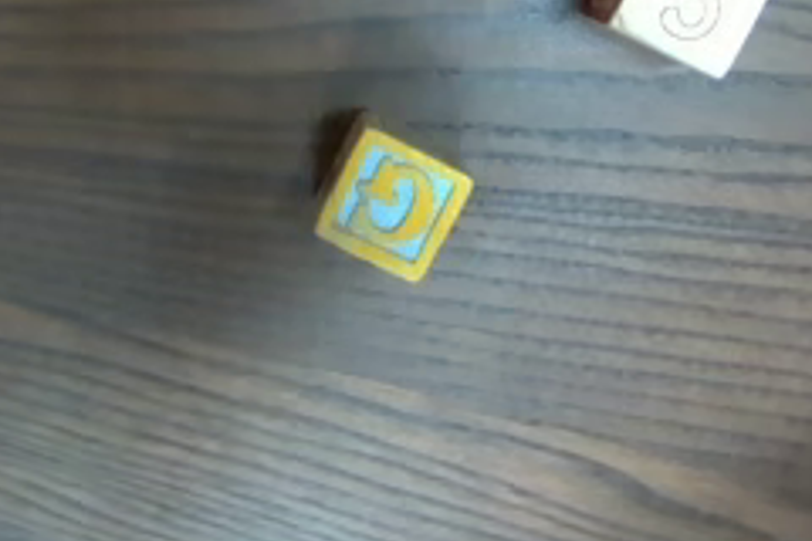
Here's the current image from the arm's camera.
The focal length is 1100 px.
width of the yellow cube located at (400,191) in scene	31 mm
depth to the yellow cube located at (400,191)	265 mm
